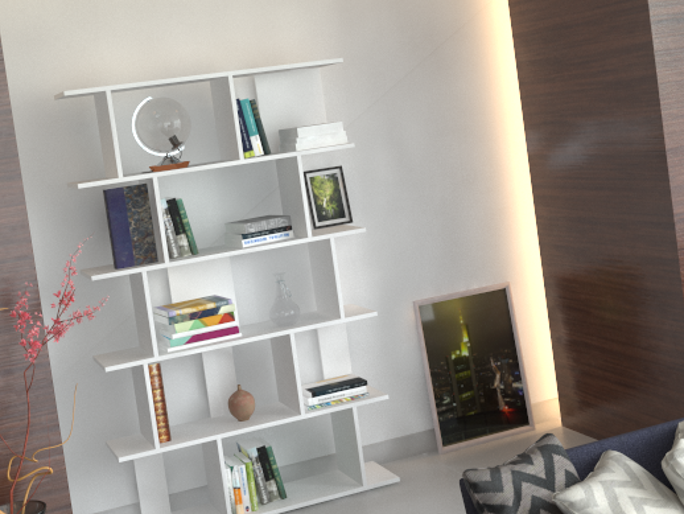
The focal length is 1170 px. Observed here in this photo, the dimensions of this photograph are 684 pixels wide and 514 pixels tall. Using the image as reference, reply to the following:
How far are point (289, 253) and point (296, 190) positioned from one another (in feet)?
1.22

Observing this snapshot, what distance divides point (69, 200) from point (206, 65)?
807mm

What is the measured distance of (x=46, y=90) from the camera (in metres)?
4.69

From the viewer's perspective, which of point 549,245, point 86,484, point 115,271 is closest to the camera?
point 115,271

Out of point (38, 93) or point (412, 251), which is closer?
point (38, 93)

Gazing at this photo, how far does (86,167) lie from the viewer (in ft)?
15.7

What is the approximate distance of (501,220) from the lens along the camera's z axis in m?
5.47

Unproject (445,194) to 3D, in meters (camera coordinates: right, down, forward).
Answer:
(0.48, -0.29, 5.37)

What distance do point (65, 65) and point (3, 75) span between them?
9.89ft

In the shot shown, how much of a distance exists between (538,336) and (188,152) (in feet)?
6.25

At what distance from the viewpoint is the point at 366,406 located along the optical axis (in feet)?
17.4

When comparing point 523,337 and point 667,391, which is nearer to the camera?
point 667,391

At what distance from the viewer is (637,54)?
4443 millimetres

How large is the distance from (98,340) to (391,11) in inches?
76.0

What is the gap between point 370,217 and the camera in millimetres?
5237

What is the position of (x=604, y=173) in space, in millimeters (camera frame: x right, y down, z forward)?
(1084, -345, 4805)

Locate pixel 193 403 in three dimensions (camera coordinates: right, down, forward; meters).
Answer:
(-0.63, 0.62, 5.01)

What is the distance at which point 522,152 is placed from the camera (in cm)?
549

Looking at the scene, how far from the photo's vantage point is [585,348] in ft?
17.1

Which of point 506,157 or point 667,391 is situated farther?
point 506,157

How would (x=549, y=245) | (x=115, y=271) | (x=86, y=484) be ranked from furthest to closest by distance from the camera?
1. (x=549, y=245)
2. (x=86, y=484)
3. (x=115, y=271)

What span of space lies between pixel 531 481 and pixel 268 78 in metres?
2.55

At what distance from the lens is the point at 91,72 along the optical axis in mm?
4753
